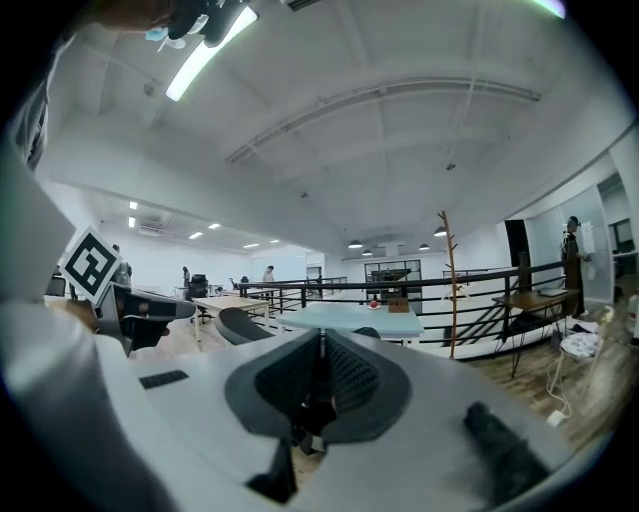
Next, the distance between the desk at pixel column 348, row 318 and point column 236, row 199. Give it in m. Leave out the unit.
3.15

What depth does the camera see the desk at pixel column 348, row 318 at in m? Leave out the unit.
1.31

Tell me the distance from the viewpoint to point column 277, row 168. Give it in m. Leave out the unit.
3.34

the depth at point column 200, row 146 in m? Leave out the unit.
2.01

